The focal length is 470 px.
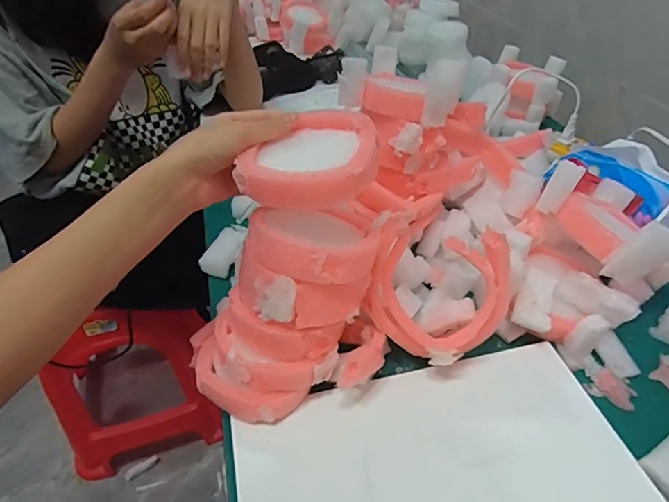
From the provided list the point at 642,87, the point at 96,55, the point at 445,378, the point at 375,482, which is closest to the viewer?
the point at 375,482

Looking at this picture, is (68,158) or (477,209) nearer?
(477,209)

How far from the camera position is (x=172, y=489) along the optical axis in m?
1.078

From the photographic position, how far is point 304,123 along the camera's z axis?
37.2cm

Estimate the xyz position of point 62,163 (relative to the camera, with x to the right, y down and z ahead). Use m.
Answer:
(-0.401, -0.129, 0.700)

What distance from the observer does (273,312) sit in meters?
0.355

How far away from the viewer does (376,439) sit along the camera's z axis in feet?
1.243

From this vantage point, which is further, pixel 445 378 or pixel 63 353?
pixel 63 353

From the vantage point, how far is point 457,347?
395mm

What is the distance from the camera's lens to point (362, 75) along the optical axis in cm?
46.6

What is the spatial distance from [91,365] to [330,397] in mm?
1128

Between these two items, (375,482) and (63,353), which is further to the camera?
(63,353)

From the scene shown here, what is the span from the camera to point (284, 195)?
0.318m

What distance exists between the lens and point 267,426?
0.393 meters

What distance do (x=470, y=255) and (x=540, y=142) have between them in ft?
1.052

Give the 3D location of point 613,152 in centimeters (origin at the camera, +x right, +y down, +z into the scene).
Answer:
(33.9, -11.9, 57.4)

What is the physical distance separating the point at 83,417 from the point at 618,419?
39.24 inches

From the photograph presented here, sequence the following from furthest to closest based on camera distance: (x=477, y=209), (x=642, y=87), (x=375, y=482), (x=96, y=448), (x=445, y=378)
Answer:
(x=96, y=448)
(x=642, y=87)
(x=477, y=209)
(x=445, y=378)
(x=375, y=482)

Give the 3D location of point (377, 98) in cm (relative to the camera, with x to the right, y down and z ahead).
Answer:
(4.2, -15.1, 46.7)

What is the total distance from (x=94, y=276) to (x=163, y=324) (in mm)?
633

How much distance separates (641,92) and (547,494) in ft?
2.363

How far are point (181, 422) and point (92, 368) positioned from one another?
381 mm

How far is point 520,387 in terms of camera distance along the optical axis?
0.406 metres
